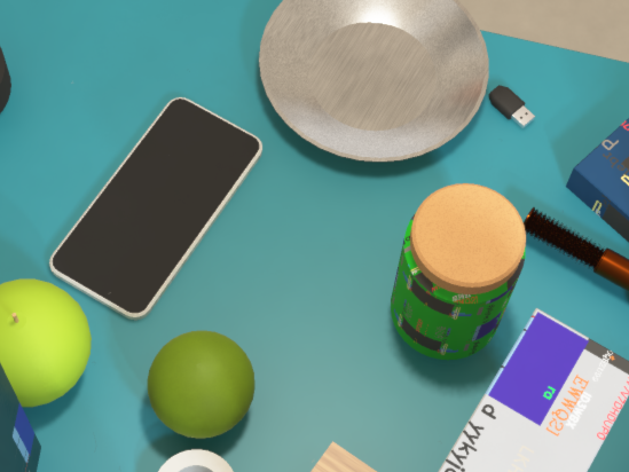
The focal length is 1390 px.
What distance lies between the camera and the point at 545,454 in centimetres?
65.9

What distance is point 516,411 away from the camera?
0.667m

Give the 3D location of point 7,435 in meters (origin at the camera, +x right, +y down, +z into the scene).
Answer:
(-0.171, 0.111, 0.780)

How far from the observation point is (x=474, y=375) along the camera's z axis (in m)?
0.913

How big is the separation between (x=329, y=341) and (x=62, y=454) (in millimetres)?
185

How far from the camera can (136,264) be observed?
36.61 inches

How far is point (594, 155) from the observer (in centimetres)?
95.3

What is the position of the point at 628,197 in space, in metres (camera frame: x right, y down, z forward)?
(0.214, -0.026, 0.940)

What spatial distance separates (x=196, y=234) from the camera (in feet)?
3.086

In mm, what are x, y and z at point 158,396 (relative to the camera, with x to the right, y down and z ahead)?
(-94, 98, 847)

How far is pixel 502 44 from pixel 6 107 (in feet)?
1.188

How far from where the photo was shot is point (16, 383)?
2.757 feet

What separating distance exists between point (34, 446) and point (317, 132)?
286 mm

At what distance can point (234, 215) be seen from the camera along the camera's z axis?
3.139ft

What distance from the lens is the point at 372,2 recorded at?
1024mm
